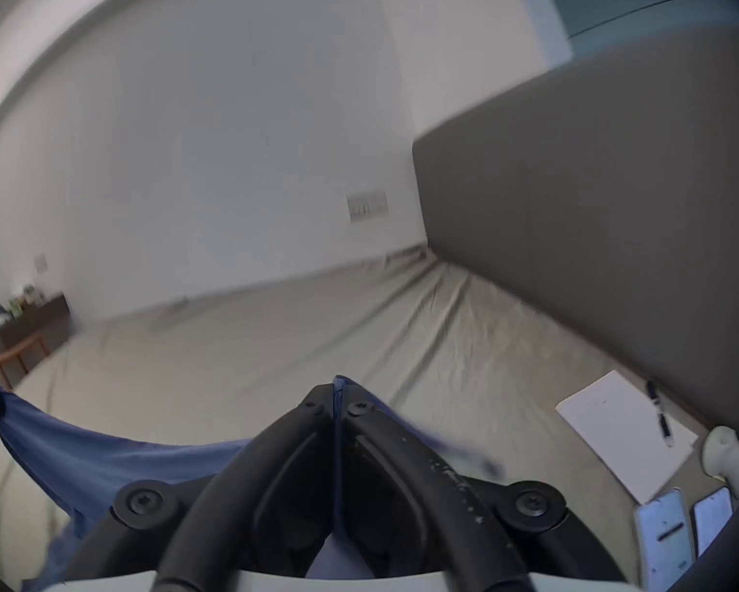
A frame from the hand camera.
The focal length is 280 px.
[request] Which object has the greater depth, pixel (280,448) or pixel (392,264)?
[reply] Pixel (392,264).
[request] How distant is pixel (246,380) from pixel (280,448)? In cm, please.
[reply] 55.7 cm.
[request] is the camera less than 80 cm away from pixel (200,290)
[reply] No.
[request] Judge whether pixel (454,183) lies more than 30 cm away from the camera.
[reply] Yes.
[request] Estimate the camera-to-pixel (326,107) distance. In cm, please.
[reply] 101.1 cm.
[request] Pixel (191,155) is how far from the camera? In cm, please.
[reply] 97.0 cm.
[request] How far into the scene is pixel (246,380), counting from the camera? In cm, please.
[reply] 54.7 cm.
